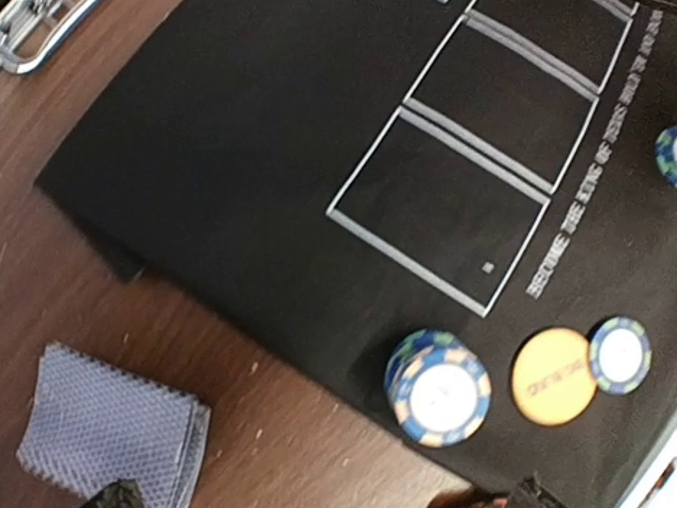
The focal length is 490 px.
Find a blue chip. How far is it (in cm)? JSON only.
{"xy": [442, 391], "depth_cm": 19.2}
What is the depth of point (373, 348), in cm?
23.4
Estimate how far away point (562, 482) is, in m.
0.212
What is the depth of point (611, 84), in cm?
24.4
